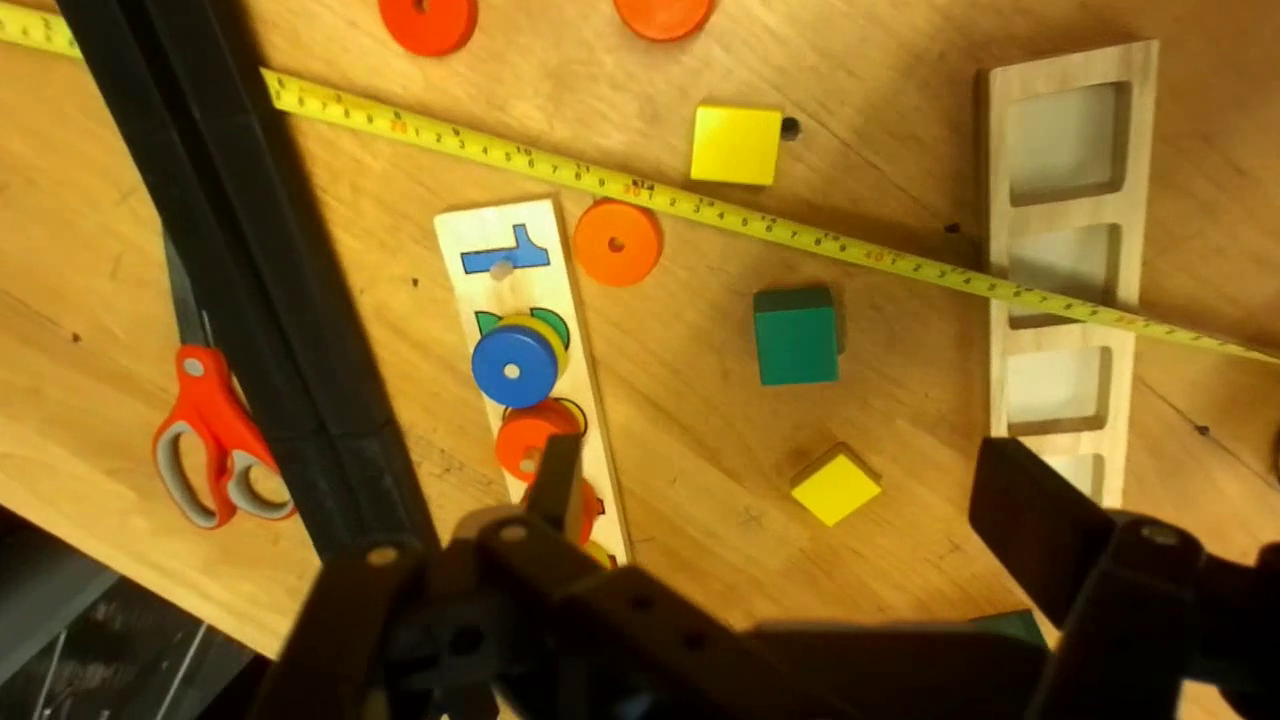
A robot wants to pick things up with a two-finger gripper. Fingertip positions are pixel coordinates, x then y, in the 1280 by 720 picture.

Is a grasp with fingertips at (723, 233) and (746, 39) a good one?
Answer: No

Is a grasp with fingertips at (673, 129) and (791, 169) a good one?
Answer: Yes

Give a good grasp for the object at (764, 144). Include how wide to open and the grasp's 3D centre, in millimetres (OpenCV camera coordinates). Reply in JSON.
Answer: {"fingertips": [[666, 138], [806, 147]], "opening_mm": 54, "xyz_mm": [36, -87, 287]}

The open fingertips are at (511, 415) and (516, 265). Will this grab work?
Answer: No

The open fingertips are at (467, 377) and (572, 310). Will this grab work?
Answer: Yes

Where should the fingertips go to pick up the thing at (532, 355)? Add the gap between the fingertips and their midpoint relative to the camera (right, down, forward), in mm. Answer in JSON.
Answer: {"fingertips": [[469, 314], [577, 391]], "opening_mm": 59, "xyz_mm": [-53, -4, 328]}

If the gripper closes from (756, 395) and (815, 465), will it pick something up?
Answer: No

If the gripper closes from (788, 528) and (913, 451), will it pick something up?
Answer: Yes

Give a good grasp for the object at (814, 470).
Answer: [[798, 445], [868, 509]]

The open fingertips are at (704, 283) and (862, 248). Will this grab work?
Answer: No

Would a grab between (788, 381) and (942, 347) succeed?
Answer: No

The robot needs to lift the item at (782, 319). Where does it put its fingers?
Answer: [[732, 339], [861, 324]]

